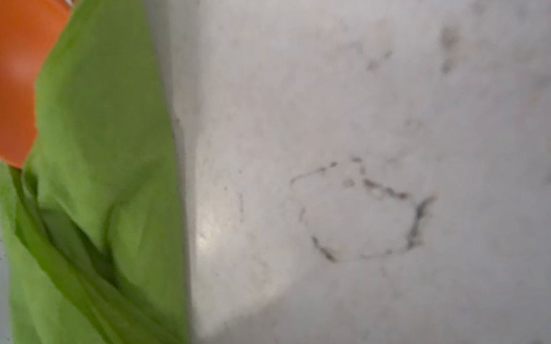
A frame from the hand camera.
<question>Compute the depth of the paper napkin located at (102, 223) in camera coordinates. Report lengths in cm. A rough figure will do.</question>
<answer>Estimated at 7 cm.</answer>
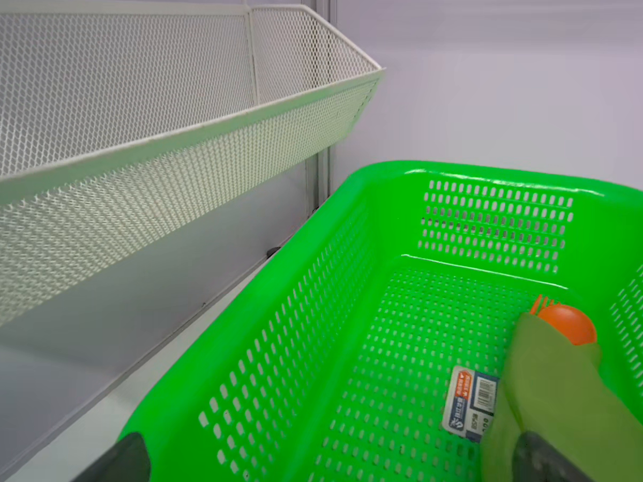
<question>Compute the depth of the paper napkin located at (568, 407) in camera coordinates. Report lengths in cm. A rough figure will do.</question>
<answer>Estimated at 21 cm.</answer>
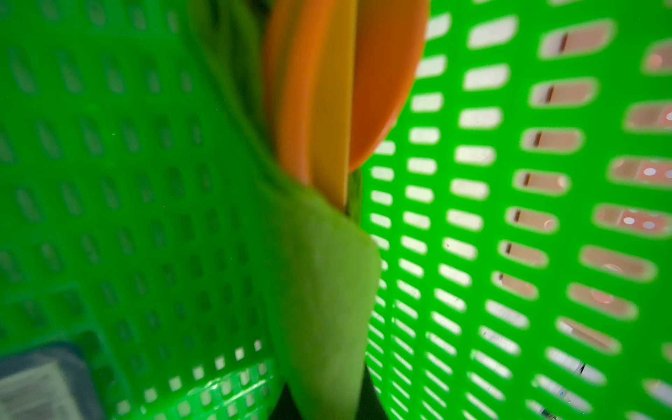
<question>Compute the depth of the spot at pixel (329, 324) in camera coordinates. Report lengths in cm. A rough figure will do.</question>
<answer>Estimated at 6 cm.</answer>
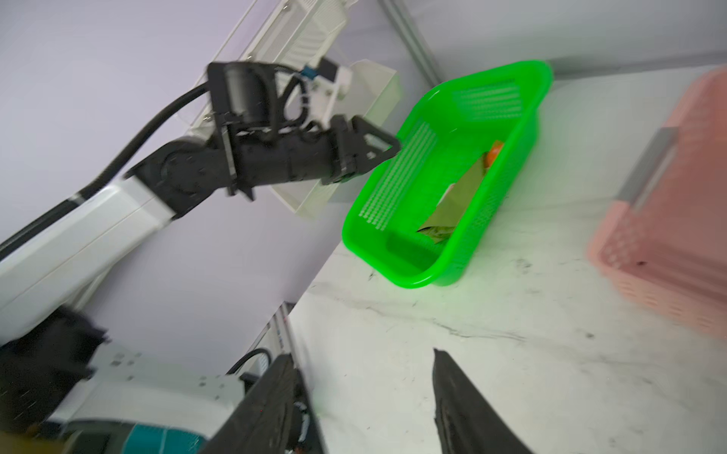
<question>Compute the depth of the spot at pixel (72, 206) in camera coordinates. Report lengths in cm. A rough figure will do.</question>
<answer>Estimated at 24 cm.</answer>
